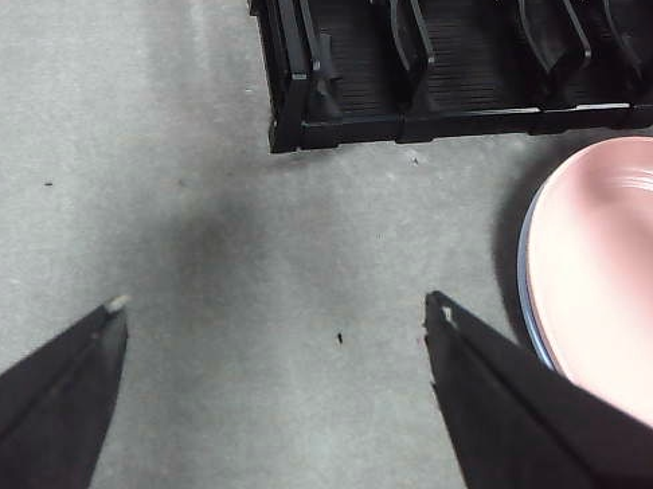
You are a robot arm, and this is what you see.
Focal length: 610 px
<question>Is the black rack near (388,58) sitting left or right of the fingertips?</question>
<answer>right</answer>
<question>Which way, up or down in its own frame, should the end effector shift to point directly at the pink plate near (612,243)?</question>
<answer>down</answer>
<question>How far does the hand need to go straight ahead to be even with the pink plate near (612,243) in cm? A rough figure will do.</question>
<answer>22 centimeters</answer>
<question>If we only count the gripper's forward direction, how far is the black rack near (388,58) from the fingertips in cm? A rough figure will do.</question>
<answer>30 centimeters</answer>
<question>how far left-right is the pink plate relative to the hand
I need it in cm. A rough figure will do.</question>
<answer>20 centimeters to the right</answer>
